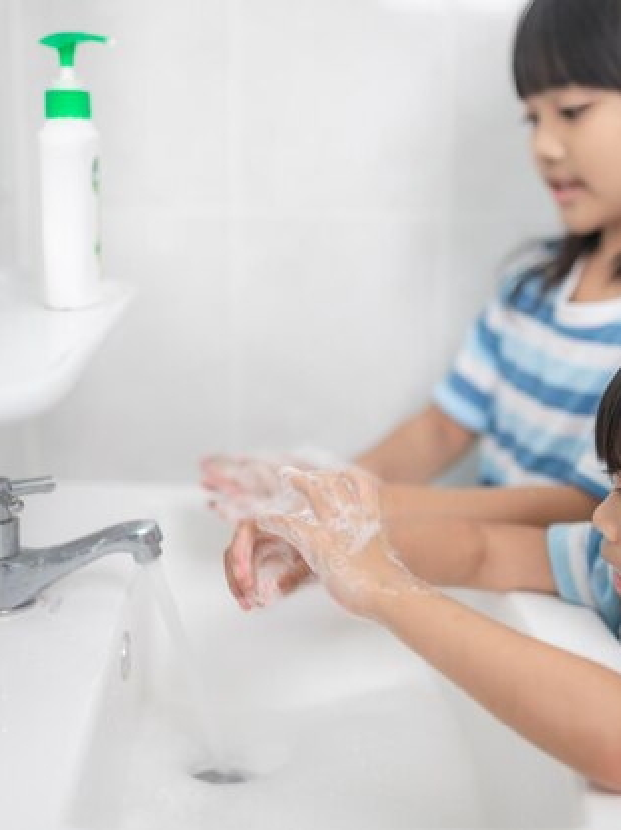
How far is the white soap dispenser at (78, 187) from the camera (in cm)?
94.9
